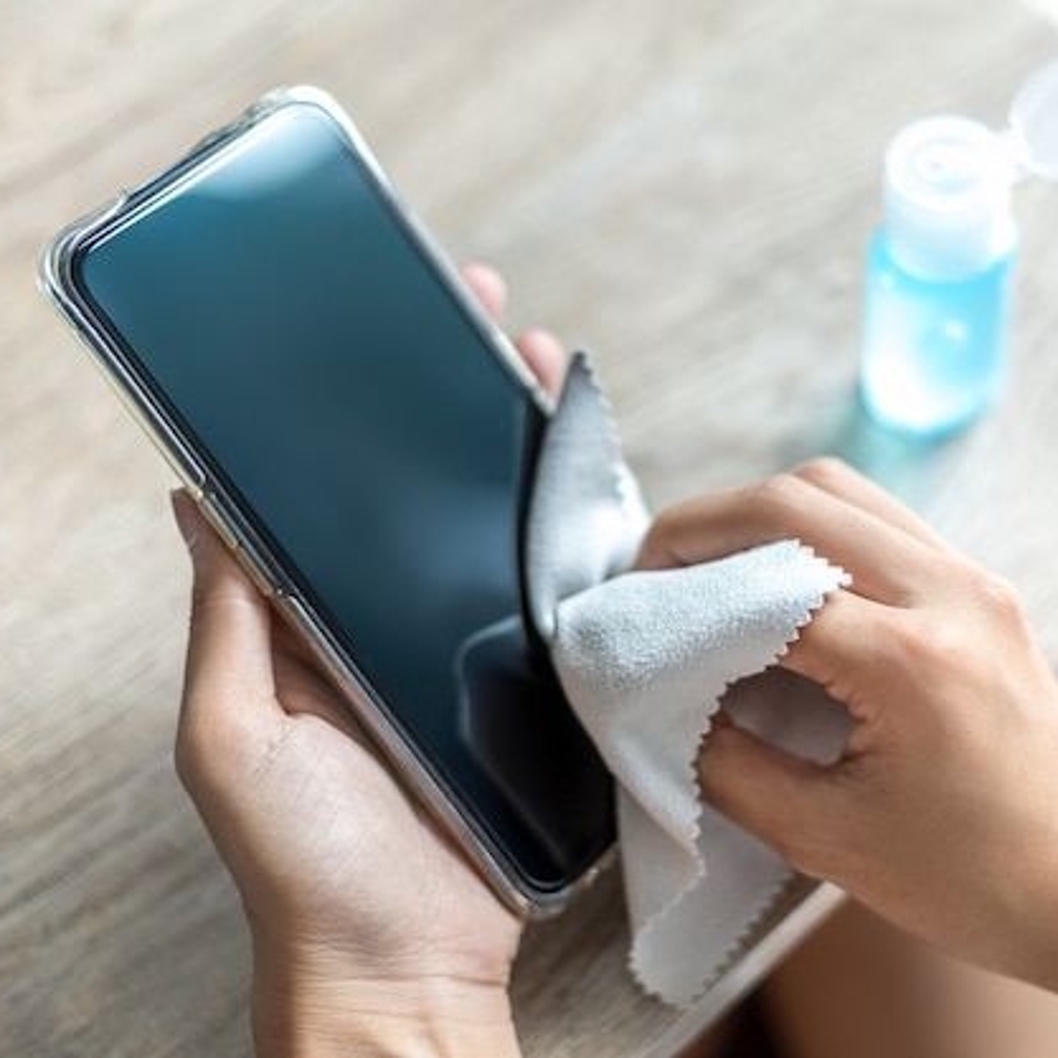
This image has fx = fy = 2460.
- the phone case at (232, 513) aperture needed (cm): 6.6
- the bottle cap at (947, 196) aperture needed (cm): 3.2
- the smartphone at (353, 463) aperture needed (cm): 6.6
